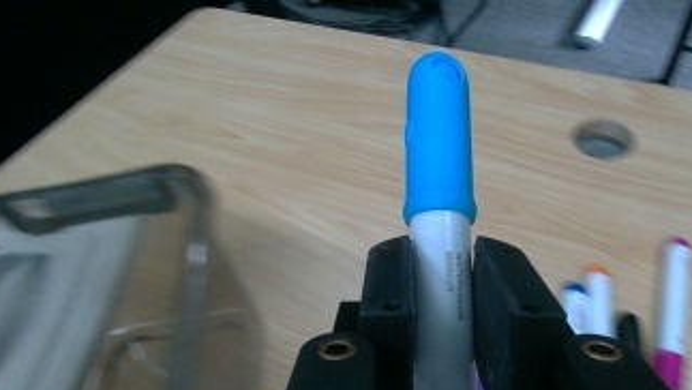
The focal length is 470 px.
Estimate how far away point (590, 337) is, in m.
0.07
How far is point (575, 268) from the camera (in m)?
0.33
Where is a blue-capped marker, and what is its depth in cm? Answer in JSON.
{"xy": [438, 211], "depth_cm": 10.8}
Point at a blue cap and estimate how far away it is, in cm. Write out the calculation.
Pixel: (438, 125)
Endpoints: (405, 137), (470, 137)
Apparent size = 470 - 405 = 65 px
Physical size ~ 1.7 cm
Depth = focal length * physical size / apparent size = 470 * 1.7 / 65 = 12.3 cm
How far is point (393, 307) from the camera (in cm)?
8.0
